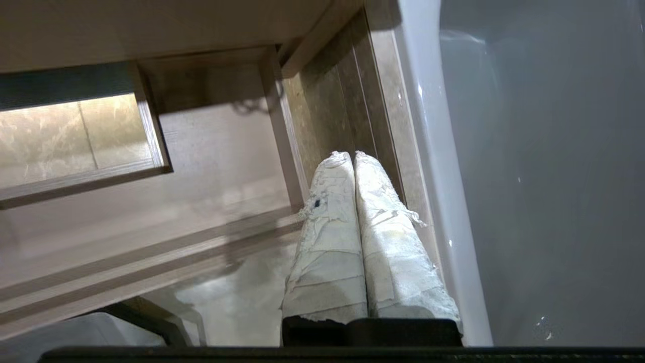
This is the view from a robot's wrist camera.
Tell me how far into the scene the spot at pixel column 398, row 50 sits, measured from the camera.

56.5 centimetres

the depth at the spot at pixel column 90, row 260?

67.2 centimetres

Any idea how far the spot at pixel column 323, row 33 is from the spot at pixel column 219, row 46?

19.0 centimetres

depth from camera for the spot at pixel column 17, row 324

47.5 centimetres

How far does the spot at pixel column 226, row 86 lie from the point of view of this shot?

76.8 centimetres

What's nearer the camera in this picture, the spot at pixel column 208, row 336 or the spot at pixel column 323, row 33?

the spot at pixel column 323, row 33

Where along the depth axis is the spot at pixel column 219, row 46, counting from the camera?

55.6 centimetres

